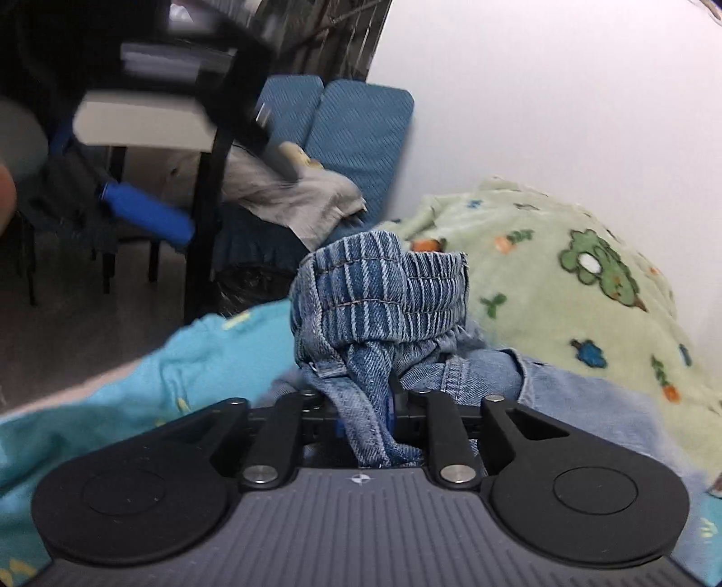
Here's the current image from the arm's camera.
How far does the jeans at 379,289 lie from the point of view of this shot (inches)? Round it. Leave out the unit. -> 5
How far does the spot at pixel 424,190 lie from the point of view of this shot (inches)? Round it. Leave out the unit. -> 41
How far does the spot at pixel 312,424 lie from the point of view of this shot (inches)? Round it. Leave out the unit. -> 3
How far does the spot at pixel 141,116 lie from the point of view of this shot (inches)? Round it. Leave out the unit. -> 15
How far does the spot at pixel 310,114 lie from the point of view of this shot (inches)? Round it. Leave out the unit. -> 42
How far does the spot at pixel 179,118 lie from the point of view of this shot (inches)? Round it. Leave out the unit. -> 18
